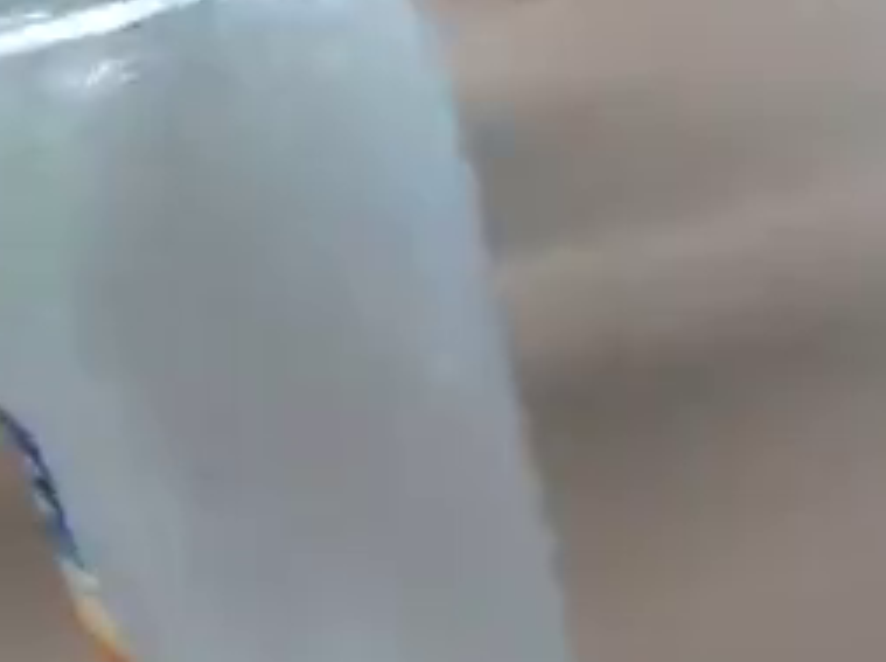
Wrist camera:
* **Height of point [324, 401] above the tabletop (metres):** 0.166
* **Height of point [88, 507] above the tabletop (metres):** 0.157
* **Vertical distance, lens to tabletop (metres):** 0.262
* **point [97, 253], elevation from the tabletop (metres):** 0.197
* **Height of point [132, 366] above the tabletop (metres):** 0.180
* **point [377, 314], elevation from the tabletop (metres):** 0.175
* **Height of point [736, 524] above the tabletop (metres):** 0.000
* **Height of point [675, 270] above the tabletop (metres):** 0.000
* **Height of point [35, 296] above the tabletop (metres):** 0.192
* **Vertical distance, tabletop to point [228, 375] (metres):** 0.175
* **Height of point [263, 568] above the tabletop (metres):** 0.143
